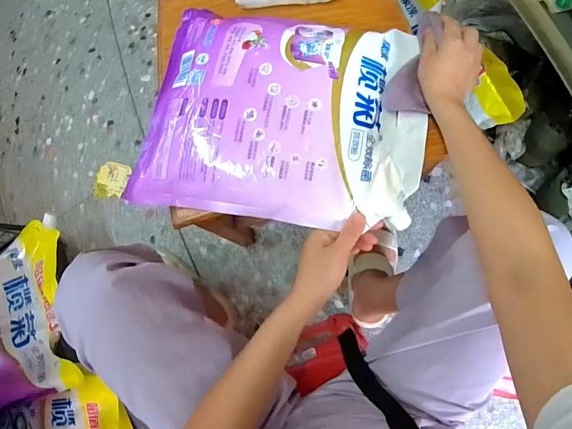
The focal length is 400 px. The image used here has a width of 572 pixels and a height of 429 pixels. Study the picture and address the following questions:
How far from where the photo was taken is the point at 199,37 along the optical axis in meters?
0.471

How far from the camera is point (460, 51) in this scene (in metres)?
0.430

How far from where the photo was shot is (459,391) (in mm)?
454

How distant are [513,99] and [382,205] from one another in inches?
10.79

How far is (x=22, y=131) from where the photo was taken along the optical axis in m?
0.983

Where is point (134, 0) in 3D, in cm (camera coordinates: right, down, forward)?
(-47.7, -62.9, 101.7)

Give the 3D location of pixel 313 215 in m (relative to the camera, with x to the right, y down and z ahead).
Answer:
(0.032, 0.001, 0.461)

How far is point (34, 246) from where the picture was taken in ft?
2.305

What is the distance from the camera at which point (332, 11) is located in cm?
50.4

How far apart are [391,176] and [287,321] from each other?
0.205 meters

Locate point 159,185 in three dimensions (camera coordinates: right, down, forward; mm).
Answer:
(-149, -35, 454)

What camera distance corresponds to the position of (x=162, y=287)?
0.456 metres

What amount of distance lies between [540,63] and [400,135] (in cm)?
44.5

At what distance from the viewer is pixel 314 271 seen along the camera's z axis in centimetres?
44.8

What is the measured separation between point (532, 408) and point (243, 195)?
36.0 cm

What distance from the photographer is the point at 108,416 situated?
639 mm
